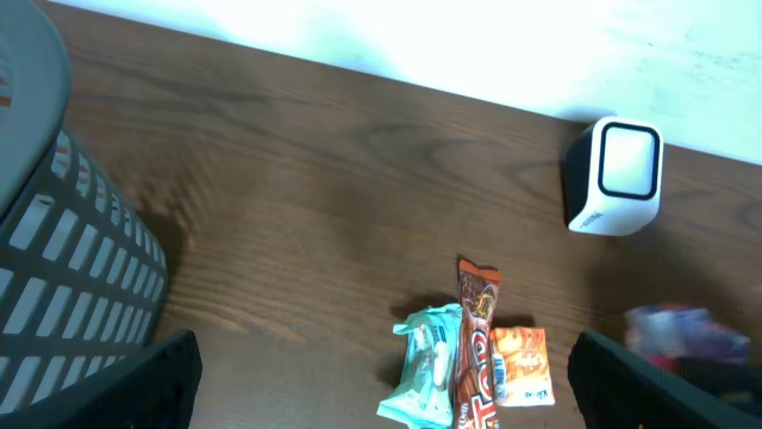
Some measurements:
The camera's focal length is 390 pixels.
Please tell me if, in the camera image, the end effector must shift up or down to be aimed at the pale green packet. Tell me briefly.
Down.
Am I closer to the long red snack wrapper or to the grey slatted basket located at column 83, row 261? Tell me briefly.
the grey slatted basket
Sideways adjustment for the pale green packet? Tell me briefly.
3.3 cm to the right, approximately.
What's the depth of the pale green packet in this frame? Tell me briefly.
I'd estimate 35.0 cm.
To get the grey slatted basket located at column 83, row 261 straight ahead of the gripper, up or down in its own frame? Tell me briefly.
It's down.
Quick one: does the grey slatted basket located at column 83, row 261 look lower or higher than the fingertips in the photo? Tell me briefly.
The grey slatted basket located at column 83, row 261 is higher in the photo.
